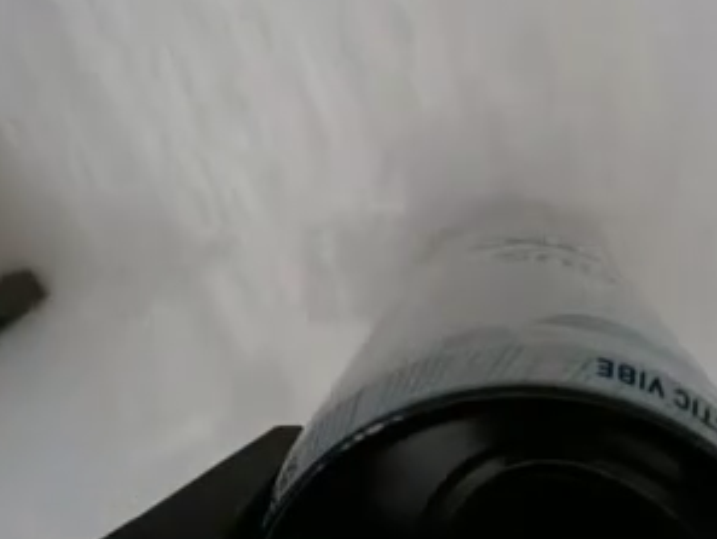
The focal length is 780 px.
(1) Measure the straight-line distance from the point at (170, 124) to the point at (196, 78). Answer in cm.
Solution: Approx. 1.5 cm.
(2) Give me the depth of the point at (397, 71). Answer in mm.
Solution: Approx. 217 mm.
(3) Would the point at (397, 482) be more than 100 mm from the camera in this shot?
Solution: No.
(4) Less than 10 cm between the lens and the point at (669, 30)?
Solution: No.
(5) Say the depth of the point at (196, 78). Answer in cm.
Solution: Approx. 22.4 cm.
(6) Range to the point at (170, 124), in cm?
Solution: Approx. 22.6 cm.
